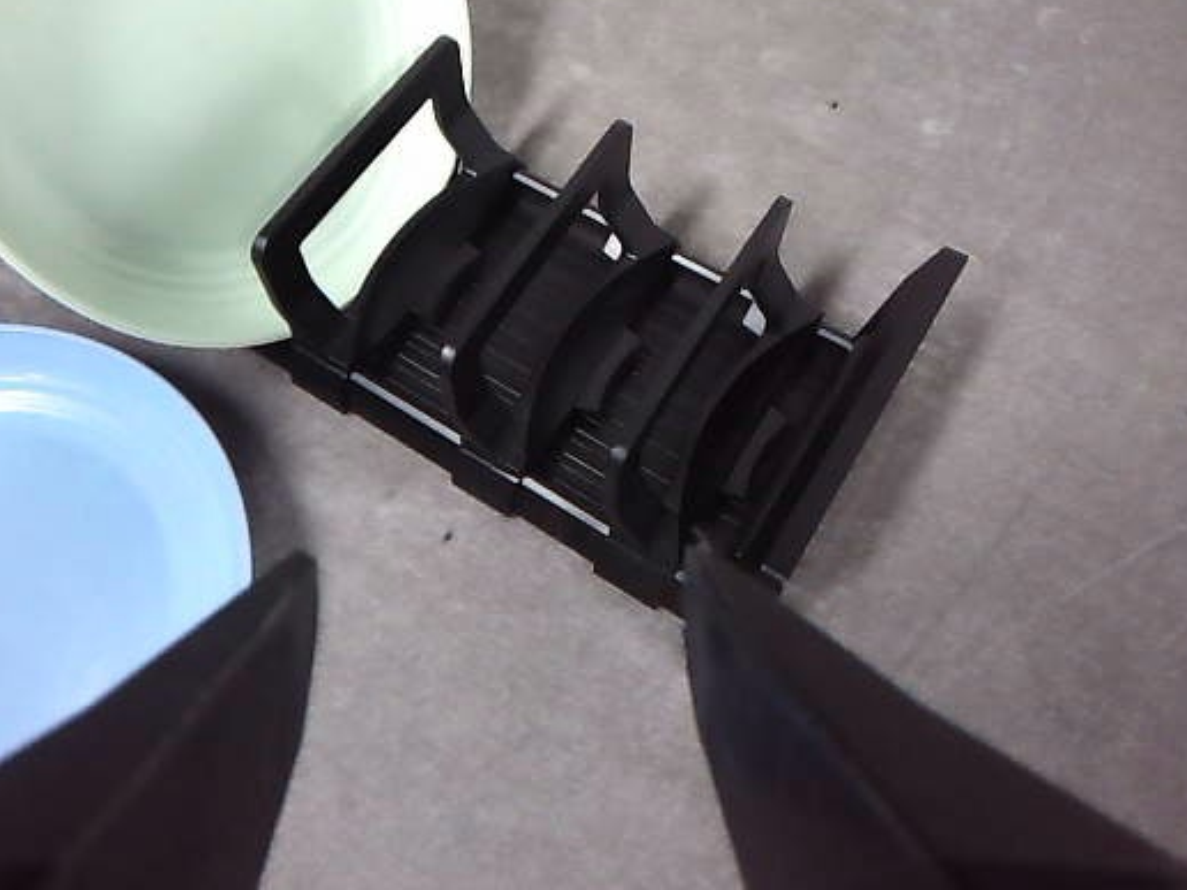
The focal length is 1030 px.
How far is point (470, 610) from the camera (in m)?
0.332
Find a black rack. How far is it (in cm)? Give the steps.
Position in the image: (663, 378)
Edges: (325, 160), (855, 457)
Size in pixels = sqrt((855 - 325)^2 + (457 - 160)^2) = 608 px
Physical size ≈ 17.7 cm
Depth = focal length * physical size / size in pixels = 1030 * 17.7 / 608 = 30.0 cm
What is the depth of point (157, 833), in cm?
7.9
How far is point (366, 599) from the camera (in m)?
0.335
